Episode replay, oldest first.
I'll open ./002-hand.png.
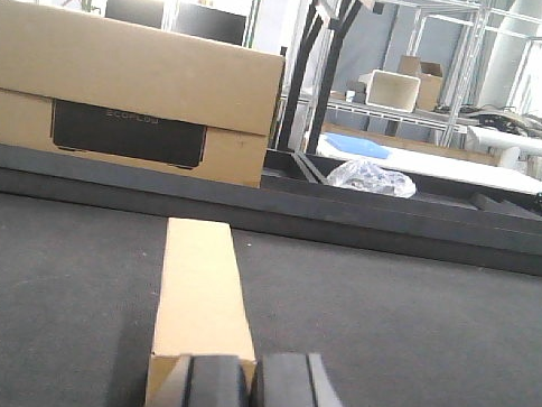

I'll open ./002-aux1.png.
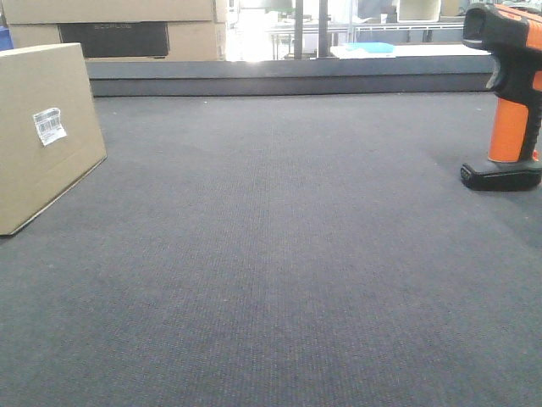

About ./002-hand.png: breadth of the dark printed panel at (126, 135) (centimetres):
7.3
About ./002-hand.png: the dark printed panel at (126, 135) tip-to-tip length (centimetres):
24.9
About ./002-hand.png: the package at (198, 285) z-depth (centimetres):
36.2
